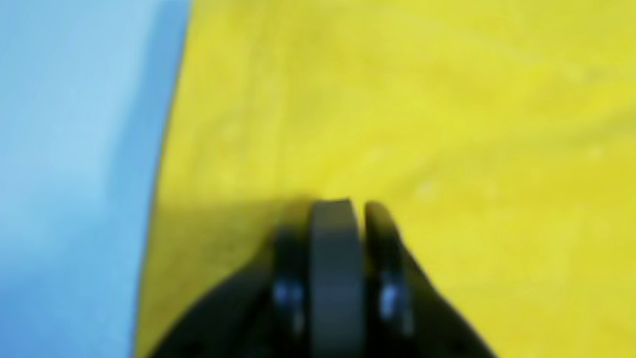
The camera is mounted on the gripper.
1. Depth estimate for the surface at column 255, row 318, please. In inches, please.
3.5 inches
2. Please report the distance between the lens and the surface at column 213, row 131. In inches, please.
5.4 inches
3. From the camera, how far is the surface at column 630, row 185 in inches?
5.3 inches
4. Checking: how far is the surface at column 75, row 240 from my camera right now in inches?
5.0 inches
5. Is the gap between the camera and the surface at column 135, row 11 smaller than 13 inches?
yes
